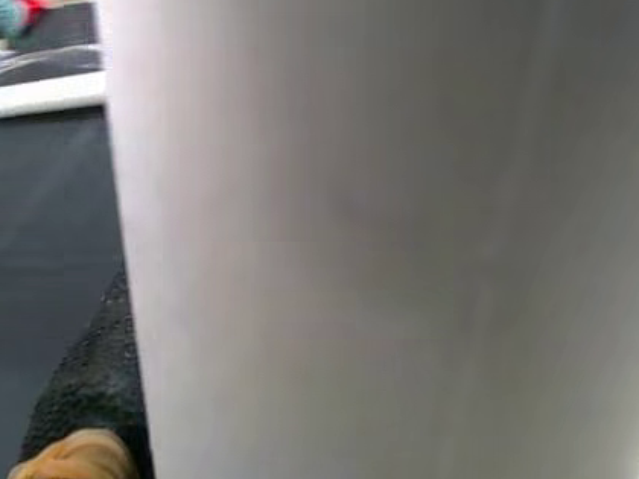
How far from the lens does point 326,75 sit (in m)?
0.04

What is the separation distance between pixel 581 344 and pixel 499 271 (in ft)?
0.03

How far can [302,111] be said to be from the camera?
0.04m

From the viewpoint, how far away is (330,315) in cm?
4.8

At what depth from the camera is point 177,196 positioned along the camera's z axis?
4.7 centimetres

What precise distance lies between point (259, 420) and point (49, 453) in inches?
1.00

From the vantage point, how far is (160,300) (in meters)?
0.05

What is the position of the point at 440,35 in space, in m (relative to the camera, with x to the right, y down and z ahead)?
(0.007, -0.013, 0.038)

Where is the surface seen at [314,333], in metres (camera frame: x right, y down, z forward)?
(0.000, 0.007, 0.049)

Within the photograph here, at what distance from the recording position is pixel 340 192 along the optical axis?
0.142 feet

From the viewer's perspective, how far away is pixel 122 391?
0.06 metres

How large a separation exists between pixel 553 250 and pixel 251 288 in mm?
22

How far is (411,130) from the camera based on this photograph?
4.1cm

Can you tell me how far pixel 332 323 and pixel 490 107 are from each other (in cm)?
2.0

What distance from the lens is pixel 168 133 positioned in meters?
0.04

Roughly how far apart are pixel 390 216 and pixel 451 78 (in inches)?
0.40

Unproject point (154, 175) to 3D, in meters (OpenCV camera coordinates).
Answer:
(-0.013, -0.005, 0.048)
